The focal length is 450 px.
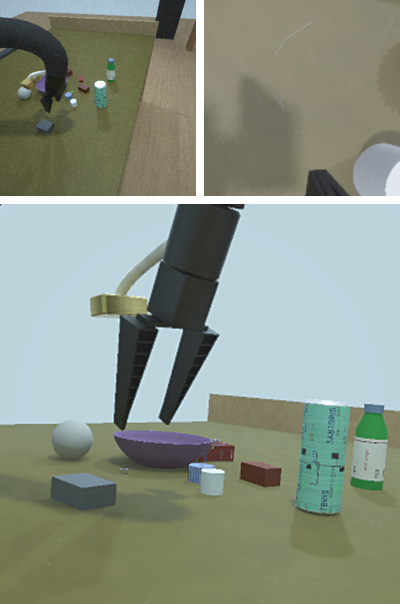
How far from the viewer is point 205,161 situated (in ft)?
0.697

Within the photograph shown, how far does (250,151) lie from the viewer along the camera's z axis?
220mm

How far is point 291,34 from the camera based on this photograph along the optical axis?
22.4cm

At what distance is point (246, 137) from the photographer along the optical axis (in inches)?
8.63

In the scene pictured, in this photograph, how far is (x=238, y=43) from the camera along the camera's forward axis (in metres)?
0.215

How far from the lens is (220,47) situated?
0.212m
